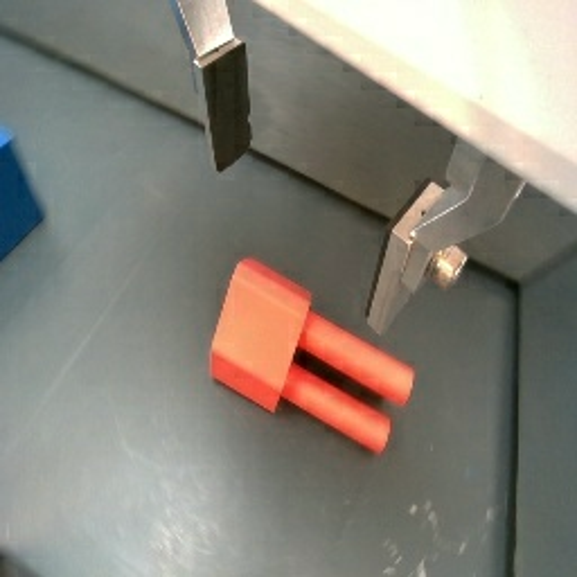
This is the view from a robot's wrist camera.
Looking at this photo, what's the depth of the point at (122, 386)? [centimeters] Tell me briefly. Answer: The depth is 20 centimetres.
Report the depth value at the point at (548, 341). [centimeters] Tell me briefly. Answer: About 22 centimetres from the camera.
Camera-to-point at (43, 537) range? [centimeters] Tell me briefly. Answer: 16 centimetres from the camera.
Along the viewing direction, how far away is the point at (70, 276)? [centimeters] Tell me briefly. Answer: Around 23 centimetres.
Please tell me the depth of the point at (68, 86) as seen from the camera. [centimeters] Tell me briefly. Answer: I'd say 32 centimetres.
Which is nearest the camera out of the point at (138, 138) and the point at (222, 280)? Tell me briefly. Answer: The point at (222, 280).
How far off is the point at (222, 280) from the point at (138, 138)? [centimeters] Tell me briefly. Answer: roughly 14 centimetres
